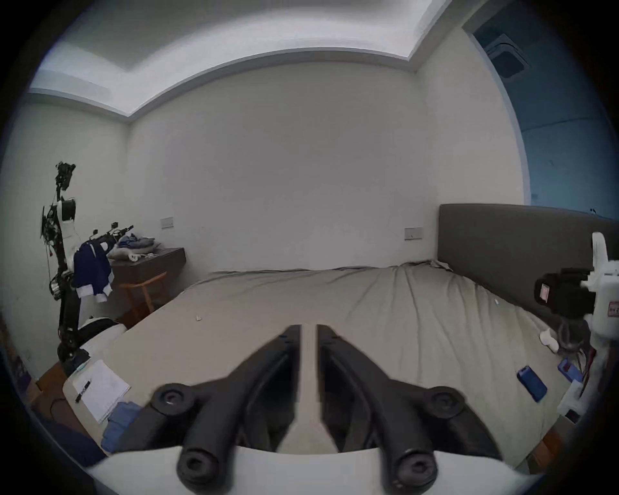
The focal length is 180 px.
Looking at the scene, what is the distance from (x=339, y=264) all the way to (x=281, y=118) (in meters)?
1.266

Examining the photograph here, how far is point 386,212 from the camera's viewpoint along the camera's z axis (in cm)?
134.0

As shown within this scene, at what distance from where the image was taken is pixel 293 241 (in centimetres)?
140.9

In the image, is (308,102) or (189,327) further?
(308,102)

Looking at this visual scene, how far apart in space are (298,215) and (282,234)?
7.59 inches

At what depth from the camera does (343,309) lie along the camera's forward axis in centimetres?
82.8

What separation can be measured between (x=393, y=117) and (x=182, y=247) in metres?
2.188

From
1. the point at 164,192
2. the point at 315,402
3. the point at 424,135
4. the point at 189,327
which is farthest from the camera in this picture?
the point at 164,192

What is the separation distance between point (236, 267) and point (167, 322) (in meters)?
0.816

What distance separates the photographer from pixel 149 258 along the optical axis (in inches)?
41.44

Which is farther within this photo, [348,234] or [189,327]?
[348,234]

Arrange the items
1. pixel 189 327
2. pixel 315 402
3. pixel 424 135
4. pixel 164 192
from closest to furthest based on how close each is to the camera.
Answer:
1. pixel 315 402
2. pixel 189 327
3. pixel 424 135
4. pixel 164 192

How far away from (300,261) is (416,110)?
5.524ft

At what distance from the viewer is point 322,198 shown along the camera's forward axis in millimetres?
1337

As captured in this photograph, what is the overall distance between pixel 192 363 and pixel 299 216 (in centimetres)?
115.2

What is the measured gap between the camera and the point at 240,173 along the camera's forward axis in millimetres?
1315

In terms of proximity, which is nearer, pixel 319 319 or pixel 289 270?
pixel 319 319

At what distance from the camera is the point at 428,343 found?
50.6 cm

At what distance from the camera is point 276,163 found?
1.294 meters

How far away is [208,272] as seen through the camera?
1495 millimetres

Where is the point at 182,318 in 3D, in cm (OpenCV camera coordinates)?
(-64.3, 35.6, 73.9)

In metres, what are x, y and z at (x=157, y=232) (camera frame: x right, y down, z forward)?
(-1.529, -0.158, 1.427)

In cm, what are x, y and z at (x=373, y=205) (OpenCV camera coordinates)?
(48.6, -33.0, 133.3)
